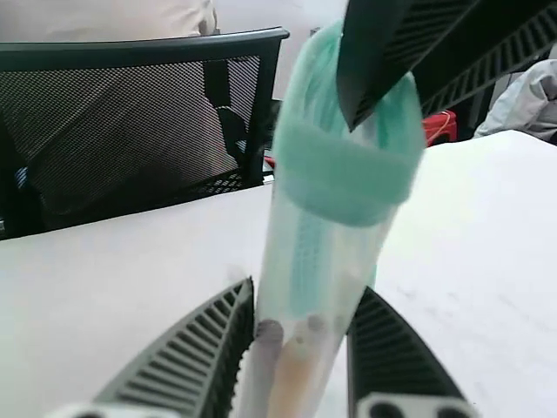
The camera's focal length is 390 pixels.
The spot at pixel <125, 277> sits 37.4 centimeters from the camera.
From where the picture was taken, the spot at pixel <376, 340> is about 10.1 centimeters away.
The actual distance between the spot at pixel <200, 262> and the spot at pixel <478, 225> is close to 27.4 centimeters.
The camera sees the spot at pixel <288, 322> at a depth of 11.1 centimeters.
